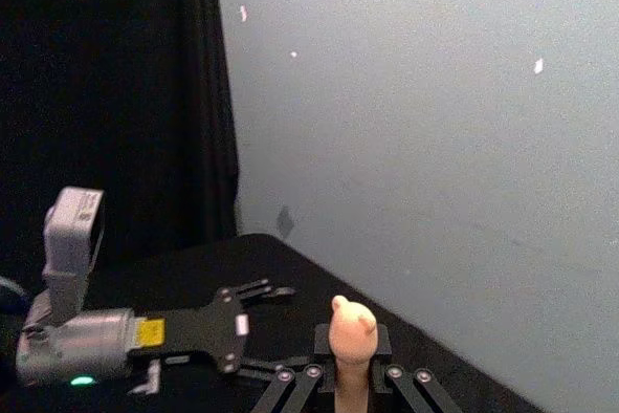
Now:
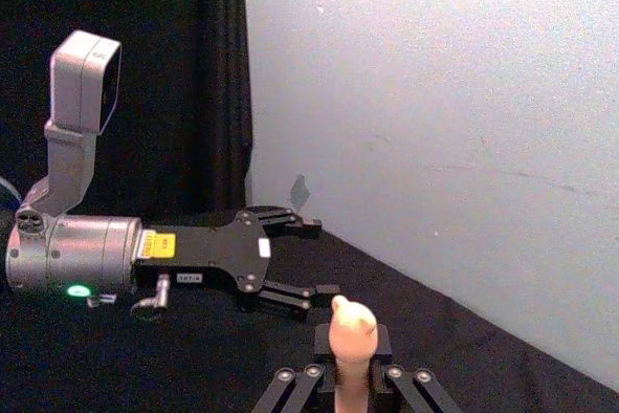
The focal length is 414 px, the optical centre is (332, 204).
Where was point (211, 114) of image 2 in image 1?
[196, 148]
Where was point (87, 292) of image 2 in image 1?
[89, 380]
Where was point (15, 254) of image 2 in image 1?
[25, 359]
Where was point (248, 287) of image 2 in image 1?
[228, 368]
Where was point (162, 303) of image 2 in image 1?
[155, 390]
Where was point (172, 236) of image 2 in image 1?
[160, 322]
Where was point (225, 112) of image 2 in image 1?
[210, 145]
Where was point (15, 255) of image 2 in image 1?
[25, 359]
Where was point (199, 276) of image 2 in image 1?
[186, 357]
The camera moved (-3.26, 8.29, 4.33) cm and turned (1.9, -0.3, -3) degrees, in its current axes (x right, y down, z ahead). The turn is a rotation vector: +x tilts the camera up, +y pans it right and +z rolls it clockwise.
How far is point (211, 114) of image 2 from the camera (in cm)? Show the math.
Same point in image 1: (196, 148)
Lens distortion: small
Corrected for the turn = (196, 148) rotated by (-1.9, 0.3, 3) degrees = (202, 155)
Disparity in y = 155 − 114 = 41 px
Pixels from centre = 155 − 204 = -49 px
Depth = (focal length × move down − pixels from centre × move ahead) / disparity = (414 × 8.29 − (-49) × 4.33) / 41 = (3432.06 − (-212.17)) / 41 = 3644.23 / 41 = 88.9 cm
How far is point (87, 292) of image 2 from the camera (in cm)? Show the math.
Same point in image 1: (89, 380)
Lens distortion: small
Corrected for the turn = (89, 380) rotated by (-1.9, 0.3, 3) degrees = (79, 383)
Disparity in y = 383 − 292 = 91 px
Pixels from centre = 383 − 204 = 179 px
Depth = (focal length × move down − pixels from centre × move ahead) / disparity = (414 × 8.29 − 179 × 4.33) / 91 = (3432.06 − 775.07) / 91 = 2656.99 / 91 = 29.2 cm
